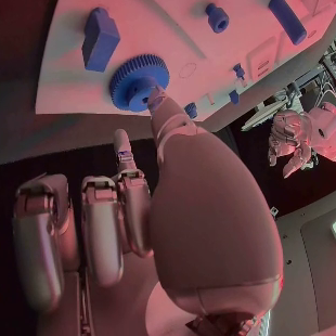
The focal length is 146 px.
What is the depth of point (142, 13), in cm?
7.7
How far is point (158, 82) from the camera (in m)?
0.134
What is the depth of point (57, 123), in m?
0.142
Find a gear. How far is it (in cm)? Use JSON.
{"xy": [139, 82], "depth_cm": 11.9}
